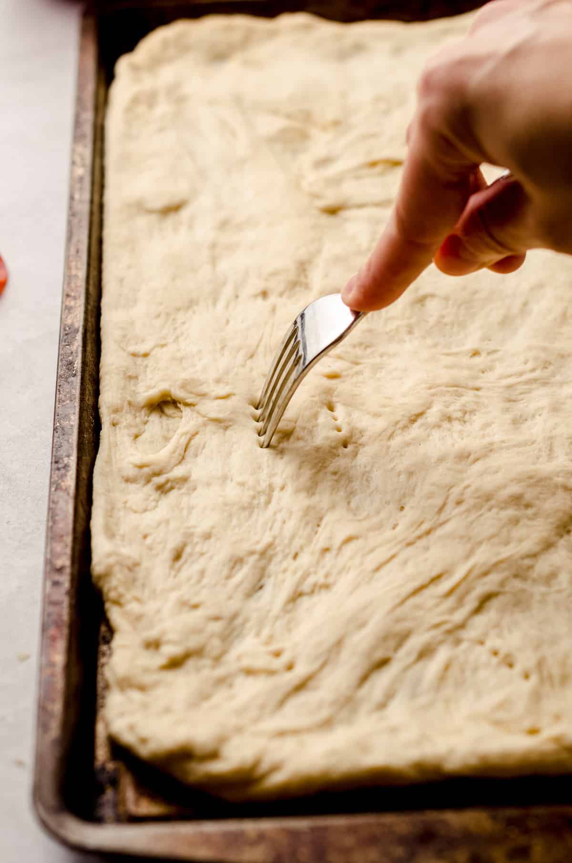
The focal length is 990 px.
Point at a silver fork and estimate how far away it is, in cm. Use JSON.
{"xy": [302, 356], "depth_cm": 36.4}
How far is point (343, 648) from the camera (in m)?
0.338
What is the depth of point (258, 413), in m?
0.398
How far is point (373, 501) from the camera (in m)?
0.373
